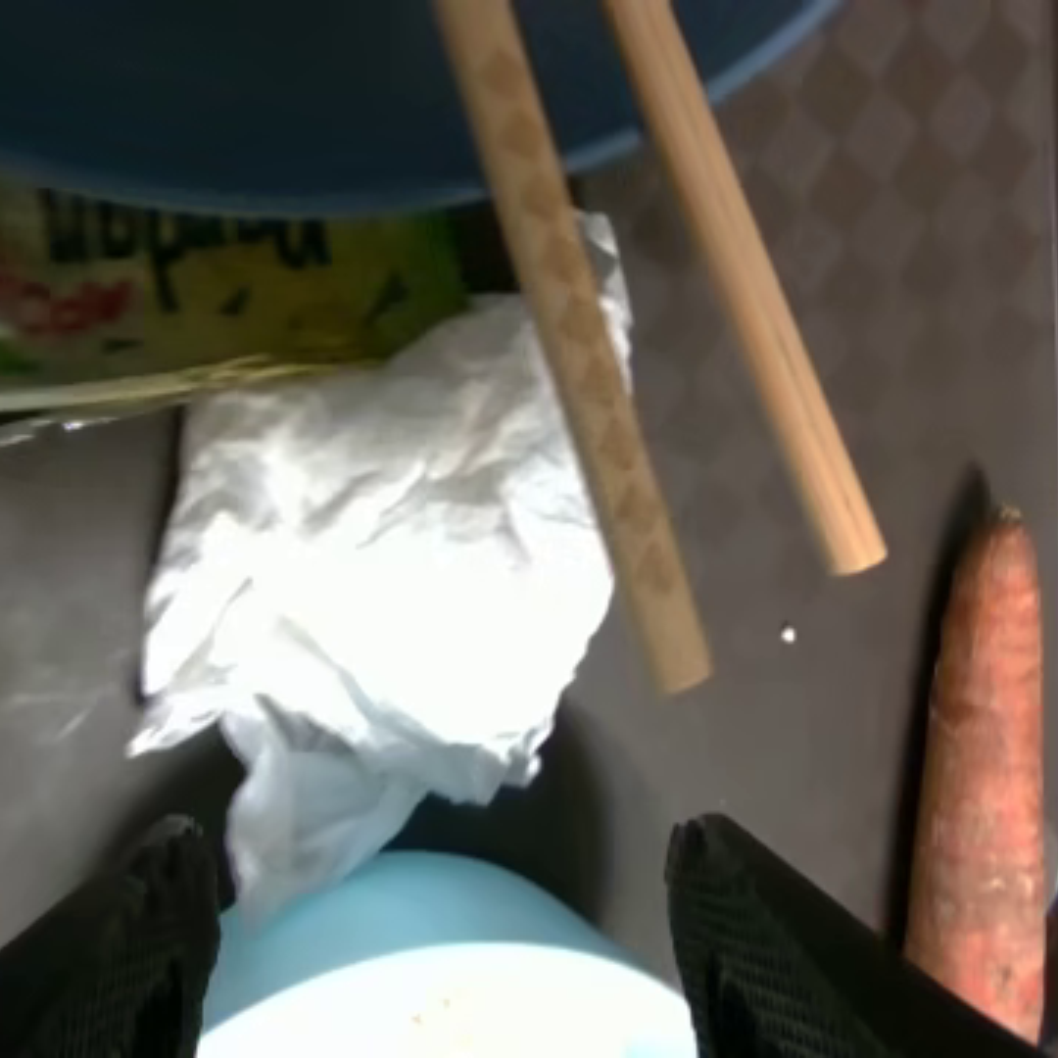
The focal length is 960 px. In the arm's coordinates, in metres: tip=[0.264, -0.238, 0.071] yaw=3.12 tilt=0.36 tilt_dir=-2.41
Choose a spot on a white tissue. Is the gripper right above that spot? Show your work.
White tissue: at (377, 601)
Where the gripper would land: (327, 665)
Offset right in the picture ~ 0.007 m
Offset up in the picture ~ 0.011 m
Picture right, in the arm's axes = (cos(yaw), sin(yaw)) = (cos(3.12), sin(3.12)) = (-1.000, 0.022)
Picture up, in the arm's axes = (-sin(yaw), cos(yaw)) = (-0.022, -1.000)
Move = offset right * picture right + offset up * picture up = 0.007 * (-1.000, 0.022) + 0.011 * (-0.022, -1.000) = (-0.007, -0.011) m
New position = tip + move = (0.264, -0.238) + (-0.007, -0.011) = (0.257, -0.249) m
Distance to move = sqrt((-0.007)**2 + (-0.011)**2) = 0.013 m
Lined up (within 0.02 m)? 0.013 < 0.02, so yes
